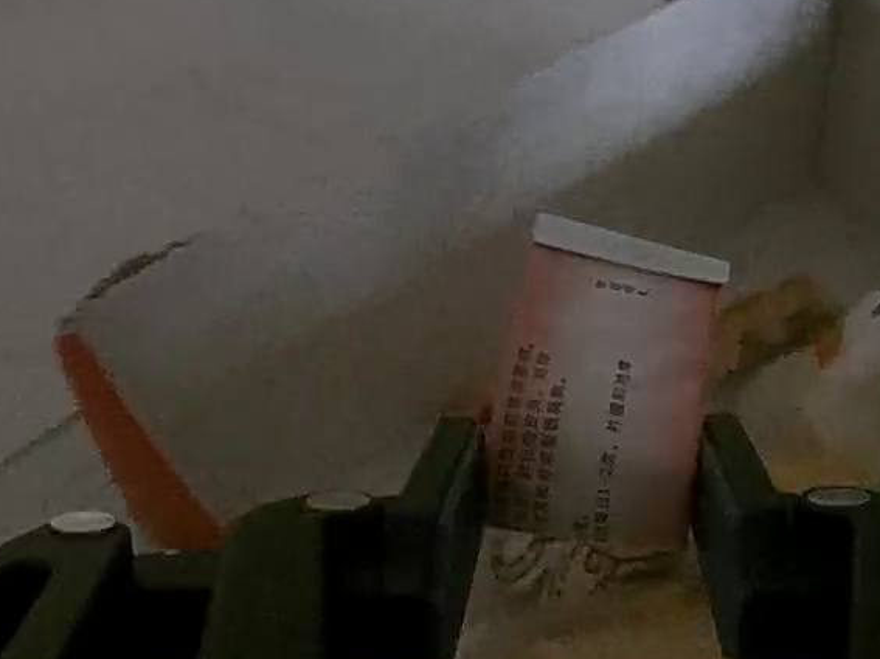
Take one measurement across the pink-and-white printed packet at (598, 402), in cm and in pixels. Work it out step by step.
Physical size ≈ 2.8 cm
Opposite edges: (493, 386), (702, 419)
Size in the image = √((702 - 493)² + (419 - 386)²) = 212 px
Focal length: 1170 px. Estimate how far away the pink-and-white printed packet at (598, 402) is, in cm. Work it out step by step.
Distance from the camera = focal length · physical size / size in the image = 1170 · 2.8 / 212 = 15.5 cm
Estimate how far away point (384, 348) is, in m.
0.317
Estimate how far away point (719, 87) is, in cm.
36.9
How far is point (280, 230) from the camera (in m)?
0.269
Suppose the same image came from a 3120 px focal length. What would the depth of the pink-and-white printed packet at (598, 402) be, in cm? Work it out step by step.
Distance from the camera = focal length · physical size / size in the image = 3120 · 2.8 / 212 = 41.2 cm
